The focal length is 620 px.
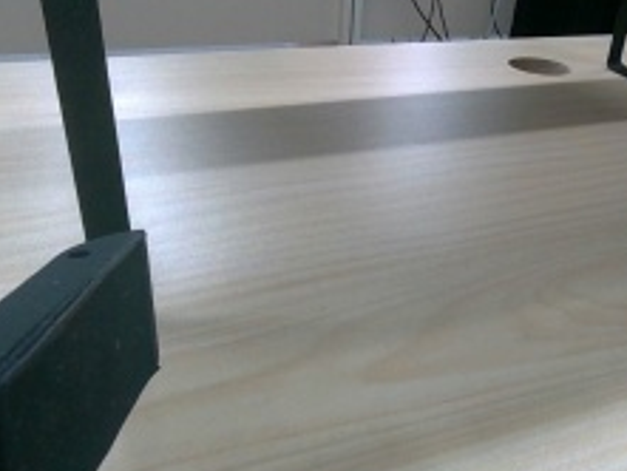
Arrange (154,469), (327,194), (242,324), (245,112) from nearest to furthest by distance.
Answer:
(154,469), (242,324), (327,194), (245,112)

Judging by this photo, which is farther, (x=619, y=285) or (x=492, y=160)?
(x=492, y=160)

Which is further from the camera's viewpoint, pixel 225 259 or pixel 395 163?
pixel 395 163

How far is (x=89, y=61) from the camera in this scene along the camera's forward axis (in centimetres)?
13.2

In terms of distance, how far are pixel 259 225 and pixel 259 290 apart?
0.038m

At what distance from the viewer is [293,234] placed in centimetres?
21.1

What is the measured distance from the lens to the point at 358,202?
231mm

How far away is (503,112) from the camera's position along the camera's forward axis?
1.055 ft

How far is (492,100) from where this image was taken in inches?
13.35

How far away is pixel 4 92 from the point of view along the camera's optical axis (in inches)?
13.01

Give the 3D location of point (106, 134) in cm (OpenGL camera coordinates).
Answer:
(-4.5, 2.2, -14.0)

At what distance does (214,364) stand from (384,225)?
0.086 m

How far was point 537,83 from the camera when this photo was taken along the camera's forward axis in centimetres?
37.1

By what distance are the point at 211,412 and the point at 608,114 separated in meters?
0.280

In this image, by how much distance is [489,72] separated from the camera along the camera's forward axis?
387mm

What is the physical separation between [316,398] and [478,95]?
0.814ft

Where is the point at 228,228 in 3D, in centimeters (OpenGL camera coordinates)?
(-2.8, 0.3, -21.4)

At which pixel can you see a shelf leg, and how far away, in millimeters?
[75, 55], 131 millimeters
